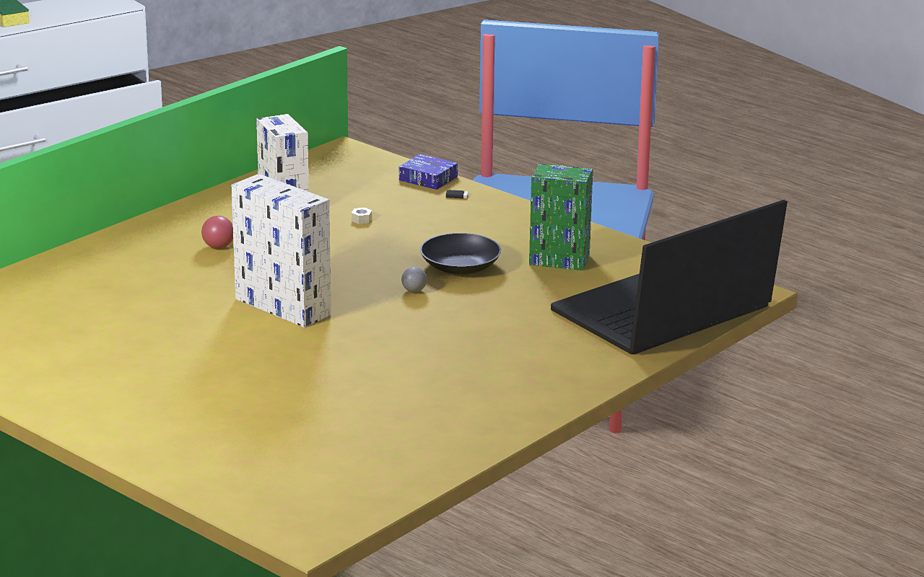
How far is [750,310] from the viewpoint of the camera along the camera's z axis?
358.4 centimetres

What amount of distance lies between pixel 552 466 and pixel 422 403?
176.1 centimetres

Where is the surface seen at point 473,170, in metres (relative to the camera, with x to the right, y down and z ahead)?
(0.036, -0.353, 6.613)

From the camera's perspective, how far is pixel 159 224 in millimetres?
3881

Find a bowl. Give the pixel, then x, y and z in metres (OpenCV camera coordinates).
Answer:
(460, 252), at (-0.003, -0.061, 3.774)

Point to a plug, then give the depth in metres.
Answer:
(456,194), 4.000 metres

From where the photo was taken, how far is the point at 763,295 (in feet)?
11.77

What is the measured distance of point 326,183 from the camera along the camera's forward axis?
13.317 ft

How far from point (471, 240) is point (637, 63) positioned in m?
1.52

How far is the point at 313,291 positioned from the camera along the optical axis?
11.519ft

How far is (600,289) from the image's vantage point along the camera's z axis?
3.63m

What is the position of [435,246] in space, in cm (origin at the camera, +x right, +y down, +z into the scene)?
(-4.5, -7.2, 376.7)

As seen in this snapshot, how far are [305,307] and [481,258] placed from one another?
1.257ft

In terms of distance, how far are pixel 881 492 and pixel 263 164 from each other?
1.78 metres

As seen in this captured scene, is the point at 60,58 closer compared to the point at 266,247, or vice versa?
the point at 266,247

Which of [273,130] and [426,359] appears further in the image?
[273,130]

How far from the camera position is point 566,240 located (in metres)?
3.71

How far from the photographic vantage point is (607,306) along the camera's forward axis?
3.58 metres

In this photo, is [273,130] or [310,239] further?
[273,130]
